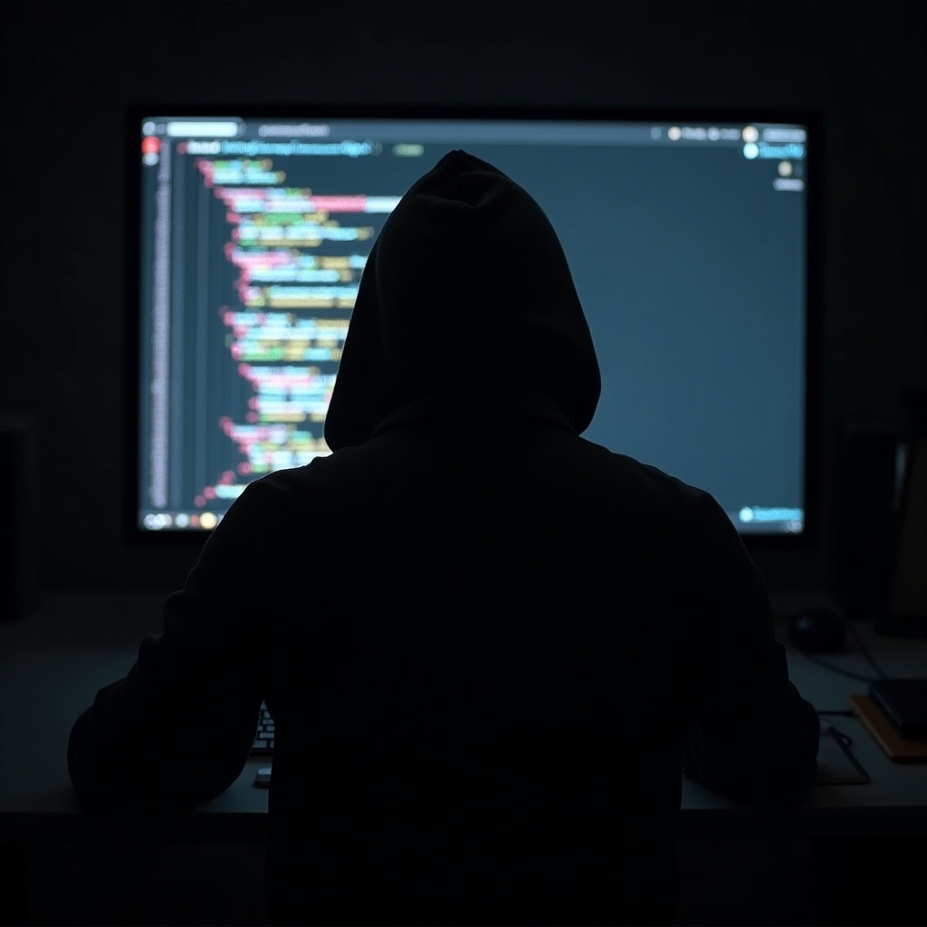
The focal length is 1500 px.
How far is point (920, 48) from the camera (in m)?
2.079
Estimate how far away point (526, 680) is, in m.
1.325
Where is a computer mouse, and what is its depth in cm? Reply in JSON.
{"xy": [817, 630], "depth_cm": 184.0}
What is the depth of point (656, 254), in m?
1.898
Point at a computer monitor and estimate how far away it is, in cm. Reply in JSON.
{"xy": [624, 240], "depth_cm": 189.5}
